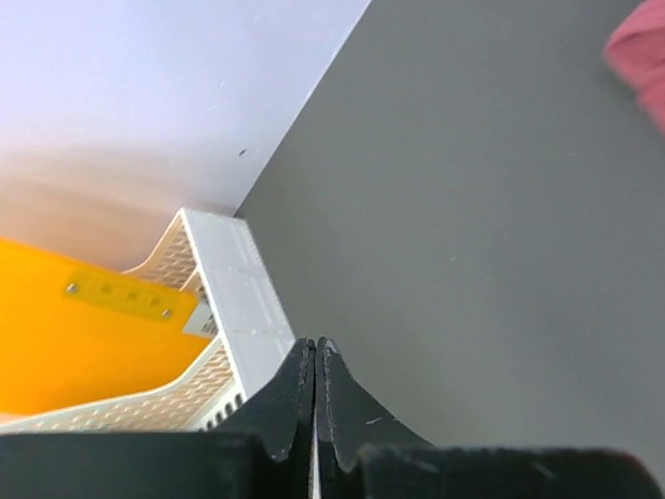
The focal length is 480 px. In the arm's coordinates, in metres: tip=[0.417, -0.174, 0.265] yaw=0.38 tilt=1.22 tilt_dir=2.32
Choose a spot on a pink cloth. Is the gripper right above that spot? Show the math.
Pink cloth: at (653, 51)
Spot straight below the gripper: (580, 364)
Gap right in the image: about 0.067 m
Gap up in the image: about 0.180 m
Image right, in the arm's axes = (cos(yaw), sin(yaw)) = (cos(0.38), sin(0.38)) = (0.929, 0.371)
Image up, in the arm's axes = (-sin(yaw), cos(yaw)) = (-0.371, 0.929)
Move = gap right * image right + gap up * image up = 0.067 * (0.929, 0.371) + 0.180 * (-0.371, 0.929) = (-0.005, 0.192) m
New position = tip + move = (0.417, -0.174) + (-0.005, 0.192) = (0.412, 0.018) m
Distance to move = sqrt((-0.005)^2 + 0.192^2) = 0.192 m
Lined up (within 0.02 m)? 0.192 >= 0.02, so no
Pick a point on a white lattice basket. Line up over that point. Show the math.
White lattice basket: at (206, 255)
Spot straight below the gripper: (580, 364)
Gap right in the image: about -0.321 m
Gap up in the image: about 0.120 m
Image right, in the arm's axes = (cos(yaw), sin(yaw)) = (cos(0.38), sin(0.38)) = (0.929, 0.371)
Image up, in the arm's axes = (-sin(yaw), cos(yaw)) = (-0.371, 0.929)
Move = gap right * image right + gap up * image up = -0.321 * (0.929, 0.371) + 0.120 * (-0.371, 0.929) = (-0.343, -0.008) m
New position = tip + move = (0.417, -0.174) + (-0.343, -0.008) = (0.074, -0.182) m
Distance to move = sqrt((-0.343)^2 + (-0.008)^2) = 0.343 m
Already lined up (within 0.02 m)? 0.343 >= 0.02, so no
